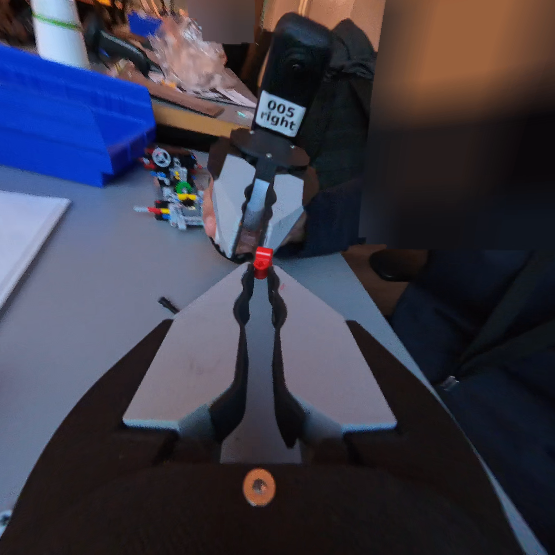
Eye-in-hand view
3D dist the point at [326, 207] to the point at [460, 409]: 272 millimetres
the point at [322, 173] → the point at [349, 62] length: 392 millimetres
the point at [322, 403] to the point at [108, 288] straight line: 251 millimetres
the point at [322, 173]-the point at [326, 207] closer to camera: The point at [326, 207]
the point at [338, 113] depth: 1147 millimetres
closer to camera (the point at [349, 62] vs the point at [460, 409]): The point at [460, 409]
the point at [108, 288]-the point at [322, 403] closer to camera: The point at [322, 403]
